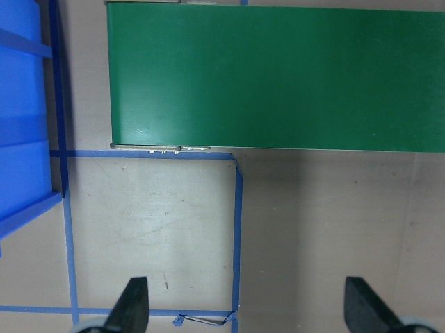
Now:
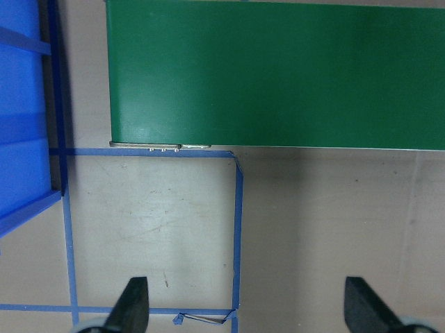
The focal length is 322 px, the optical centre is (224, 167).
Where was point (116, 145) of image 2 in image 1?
[116, 147]
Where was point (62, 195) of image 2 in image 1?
[63, 197]
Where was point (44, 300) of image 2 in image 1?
[45, 301]
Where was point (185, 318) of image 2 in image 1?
[185, 320]
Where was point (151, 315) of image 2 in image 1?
[151, 316]
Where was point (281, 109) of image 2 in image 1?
[281, 112]
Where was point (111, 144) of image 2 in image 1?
[112, 146]
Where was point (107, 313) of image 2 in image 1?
[107, 314]
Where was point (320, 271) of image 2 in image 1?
[319, 273]
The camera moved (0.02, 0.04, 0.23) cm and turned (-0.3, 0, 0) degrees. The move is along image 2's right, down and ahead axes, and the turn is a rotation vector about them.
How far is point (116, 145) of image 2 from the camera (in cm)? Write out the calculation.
Same point in image 1: (116, 147)
Lens distortion: small
Corrected for the turn = (116, 147) rotated by (0.3, 0, 0) degrees = (116, 145)
Shift in x = 116 − 116 = 0 px, too small to triangulate
Estimated depth ≈ 36.3 cm
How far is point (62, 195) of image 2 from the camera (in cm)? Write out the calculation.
Same point in image 1: (63, 197)
Lens distortion: small
Corrected for the turn = (63, 197) rotated by (0.3, 0, 0) degrees = (63, 195)
Shift in x = 63 − 62 = 1 px, too small to triangulate
Estimated depth ≈ 44.7 cm
